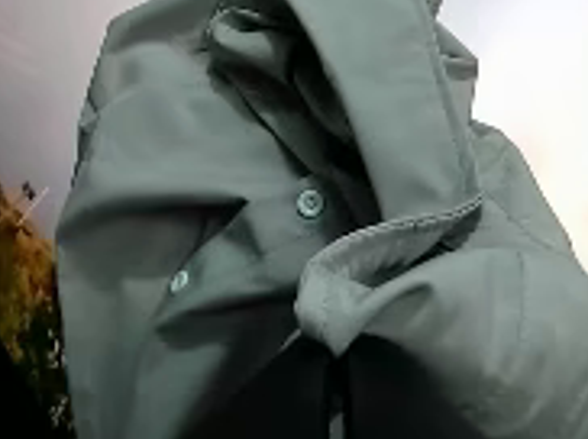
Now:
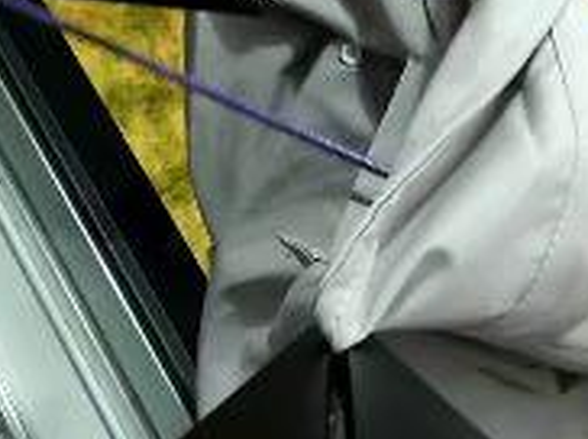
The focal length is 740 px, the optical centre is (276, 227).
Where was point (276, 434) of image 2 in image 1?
on the gripper
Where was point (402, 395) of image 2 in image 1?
on the gripper
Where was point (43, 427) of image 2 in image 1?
out of view
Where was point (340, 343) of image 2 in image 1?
moved
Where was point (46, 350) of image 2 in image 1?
out of view
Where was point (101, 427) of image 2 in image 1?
out of view
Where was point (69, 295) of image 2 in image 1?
out of view
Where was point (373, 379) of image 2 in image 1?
on the gripper
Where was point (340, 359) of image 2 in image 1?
on the gripper
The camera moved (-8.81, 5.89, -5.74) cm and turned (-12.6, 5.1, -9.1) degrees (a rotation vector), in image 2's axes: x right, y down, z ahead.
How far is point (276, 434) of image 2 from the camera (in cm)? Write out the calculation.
Match in image 1: it moves with the camera, so can't triangulate
Estimated depth ≈ 10.9 cm
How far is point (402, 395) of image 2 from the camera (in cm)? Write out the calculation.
Match in image 1: it moves with the camera, so can't triangulate
Estimated depth ≈ 12.3 cm
